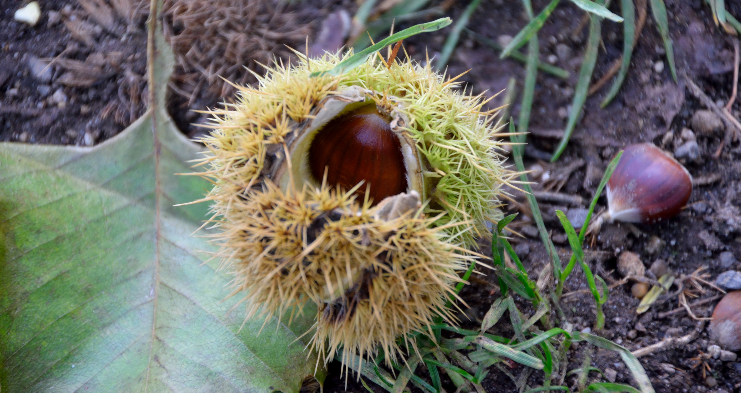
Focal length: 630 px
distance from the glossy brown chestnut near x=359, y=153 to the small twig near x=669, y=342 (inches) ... 3.5
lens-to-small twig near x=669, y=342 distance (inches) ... 6.1
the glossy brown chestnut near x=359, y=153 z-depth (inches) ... 5.4
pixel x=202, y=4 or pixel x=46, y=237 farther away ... pixel x=202, y=4
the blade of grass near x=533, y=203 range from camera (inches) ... 6.5
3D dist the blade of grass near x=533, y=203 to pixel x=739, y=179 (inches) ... 2.3
